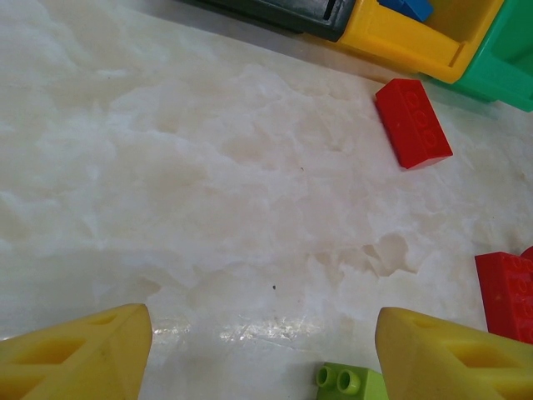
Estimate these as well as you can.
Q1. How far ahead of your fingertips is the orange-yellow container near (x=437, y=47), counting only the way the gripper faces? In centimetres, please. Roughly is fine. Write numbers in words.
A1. Twenty centimetres.

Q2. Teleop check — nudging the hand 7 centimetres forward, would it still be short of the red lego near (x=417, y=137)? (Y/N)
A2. Y.

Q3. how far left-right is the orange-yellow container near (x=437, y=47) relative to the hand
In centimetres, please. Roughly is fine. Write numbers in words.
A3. Right thirteen centimetres.

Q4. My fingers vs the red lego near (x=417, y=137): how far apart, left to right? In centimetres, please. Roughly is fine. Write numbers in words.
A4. Right eleven centimetres.

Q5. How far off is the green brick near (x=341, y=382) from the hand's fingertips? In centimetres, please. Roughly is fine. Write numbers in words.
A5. Eight centimetres.

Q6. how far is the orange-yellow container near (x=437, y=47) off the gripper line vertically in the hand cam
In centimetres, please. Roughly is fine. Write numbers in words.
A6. Up seven centimetres.

